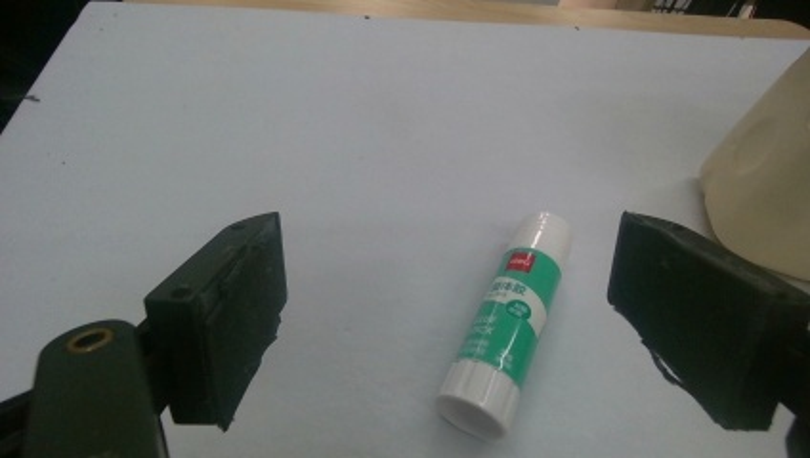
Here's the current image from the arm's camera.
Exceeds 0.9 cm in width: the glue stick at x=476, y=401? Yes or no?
yes

